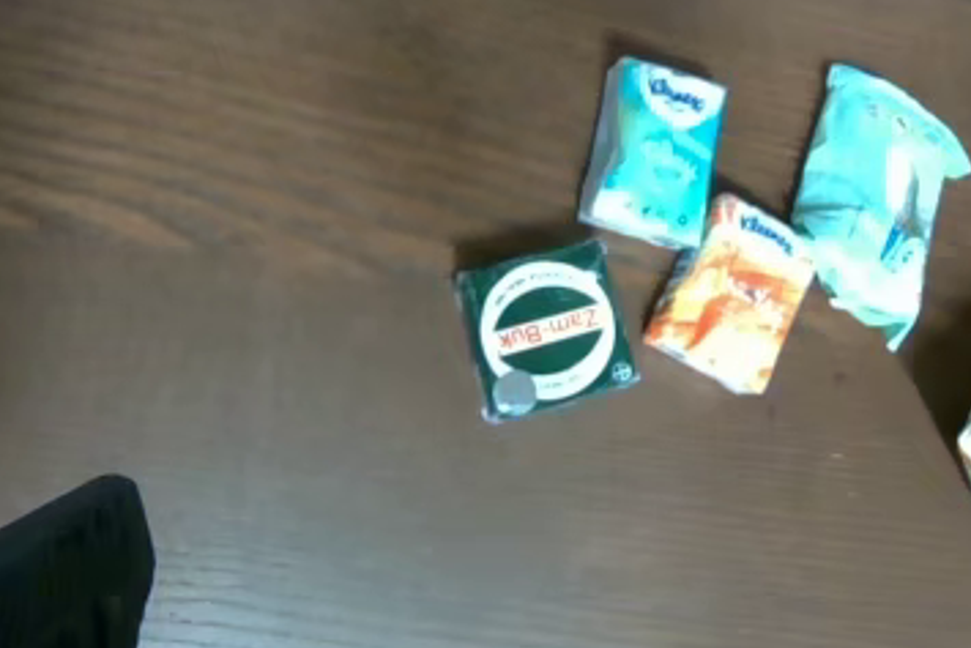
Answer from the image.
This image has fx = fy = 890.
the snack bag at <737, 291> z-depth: 37.6 cm.
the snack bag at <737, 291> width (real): 5.4 cm.
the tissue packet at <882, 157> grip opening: 6.0 cm.
